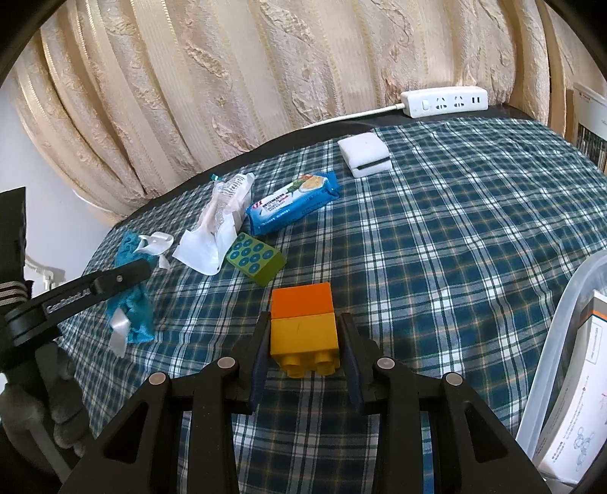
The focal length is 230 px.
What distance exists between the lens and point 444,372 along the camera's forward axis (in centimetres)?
9.5

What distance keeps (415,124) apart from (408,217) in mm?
229

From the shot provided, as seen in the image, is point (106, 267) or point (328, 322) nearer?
point (328, 322)

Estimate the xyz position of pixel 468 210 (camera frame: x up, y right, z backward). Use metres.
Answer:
(0.039, 0.136, -0.156)

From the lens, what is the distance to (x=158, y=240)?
0.601 ft

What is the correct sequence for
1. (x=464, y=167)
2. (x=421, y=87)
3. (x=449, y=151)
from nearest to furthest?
(x=464, y=167) < (x=449, y=151) < (x=421, y=87)

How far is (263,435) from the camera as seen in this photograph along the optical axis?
10.5cm

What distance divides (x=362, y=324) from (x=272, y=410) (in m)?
0.074

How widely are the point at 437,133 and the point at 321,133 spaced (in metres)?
0.195

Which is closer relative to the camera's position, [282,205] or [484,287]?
[484,287]

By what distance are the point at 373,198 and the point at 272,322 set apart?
0.153 metres

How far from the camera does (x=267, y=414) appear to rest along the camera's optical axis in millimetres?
113

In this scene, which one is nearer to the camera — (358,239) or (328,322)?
(328,322)

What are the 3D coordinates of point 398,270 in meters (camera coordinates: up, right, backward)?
(-0.009, 0.063, -0.147)

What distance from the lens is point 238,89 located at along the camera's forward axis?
1.082ft

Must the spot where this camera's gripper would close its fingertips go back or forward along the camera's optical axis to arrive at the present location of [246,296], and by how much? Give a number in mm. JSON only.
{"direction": "forward", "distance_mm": 52}

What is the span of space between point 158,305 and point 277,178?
0.222 meters

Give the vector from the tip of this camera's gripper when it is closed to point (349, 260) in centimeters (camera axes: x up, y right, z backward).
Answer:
(3.4, 3.2, -3.9)

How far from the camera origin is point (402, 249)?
0.516 feet

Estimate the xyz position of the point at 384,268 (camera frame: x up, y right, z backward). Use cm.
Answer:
(-0.7, 5.5, -15.3)

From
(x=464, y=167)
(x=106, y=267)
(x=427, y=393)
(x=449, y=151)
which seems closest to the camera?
(x=427, y=393)

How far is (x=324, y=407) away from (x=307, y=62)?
44.5 cm

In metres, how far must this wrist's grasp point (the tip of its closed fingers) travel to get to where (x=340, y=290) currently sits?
0.037

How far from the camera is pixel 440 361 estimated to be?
3.93 inches

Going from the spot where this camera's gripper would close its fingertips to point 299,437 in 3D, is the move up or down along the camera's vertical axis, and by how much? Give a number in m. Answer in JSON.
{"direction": "down", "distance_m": 0.060}

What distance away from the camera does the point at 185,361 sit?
156 millimetres

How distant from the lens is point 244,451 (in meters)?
0.099
